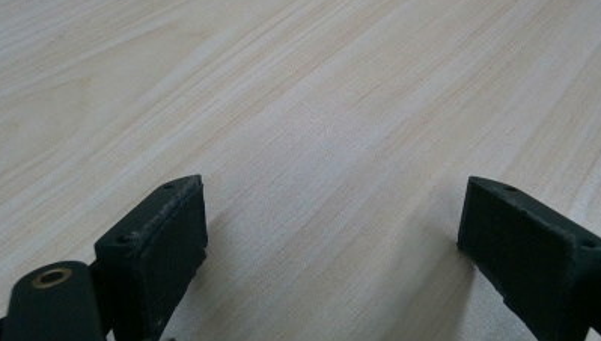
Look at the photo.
deeper object, the spot at (x=568, y=148) vs the spot at (x=196, y=41): The spot at (x=196, y=41).
deeper object, the spot at (x=353, y=121) vs the spot at (x=145, y=8): The spot at (x=145, y=8).
deeper object, the spot at (x=408, y=193) vs the spot at (x=181, y=202): The spot at (x=408, y=193).
the spot at (x=172, y=222) depth value: 0.069 m.
